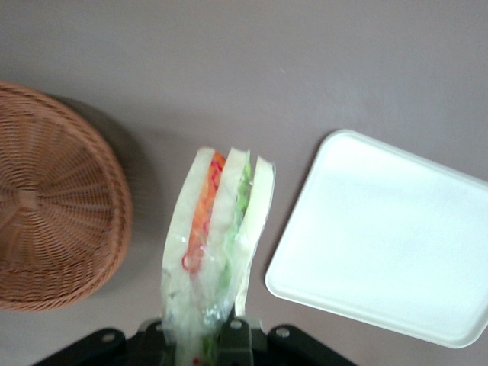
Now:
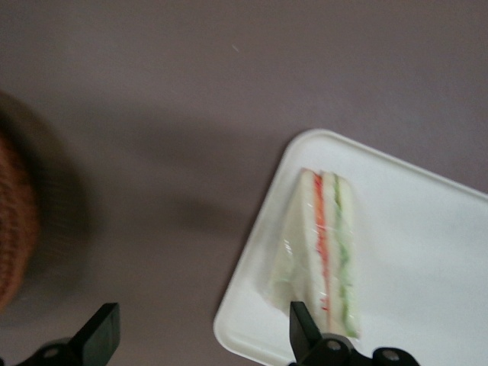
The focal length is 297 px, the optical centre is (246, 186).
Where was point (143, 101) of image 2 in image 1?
[210, 112]
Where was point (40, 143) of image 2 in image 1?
[124, 148]
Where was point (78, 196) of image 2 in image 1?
[156, 188]
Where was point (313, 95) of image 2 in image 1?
[338, 105]
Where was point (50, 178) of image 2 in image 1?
[132, 175]
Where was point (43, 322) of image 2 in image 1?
[125, 291]
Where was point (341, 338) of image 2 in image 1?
on the gripper
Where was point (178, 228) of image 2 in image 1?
hidden
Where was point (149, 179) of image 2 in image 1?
hidden
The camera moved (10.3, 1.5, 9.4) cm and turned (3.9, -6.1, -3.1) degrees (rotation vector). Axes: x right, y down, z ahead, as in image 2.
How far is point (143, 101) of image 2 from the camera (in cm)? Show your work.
Match in image 1: (210, 112)
Lens distortion: small
Corrected for the turn = (210, 112) rotated by (-3.9, 6.1, 3.1) degrees = (246, 133)
Disparity in x = 246 − 143 = 103 px
Pixels from centre = 246 − 246 = 0 px
Depth = (focal length × move right − pixels from centre × move ahead) ÷ disparity = (297 × 10.3 − 0 × 9.4) ÷ 103 = (3059.1 − 0) ÷ 103 = 3059.1 ÷ 103 = 29.7 cm
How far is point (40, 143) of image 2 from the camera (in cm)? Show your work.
Match in image 1: (124, 148)
Lens distortion: small
Corrected for the turn = (124, 148) rotated by (-3.9, 6.1, 3.1) degrees = (162, 164)
Disparity in x = 162 − 40 = 122 px
Pixels from centre = 162 − 246 = -84 px
Depth = (focal length × move right − pixels from centre × move ahead) ÷ disparity = (297 × 10.3 − (-84) × 9.4) ÷ 122 = (3059.1 − (-789.6)) ÷ 122 = 3848.7 ÷ 122 = 31.5 cm
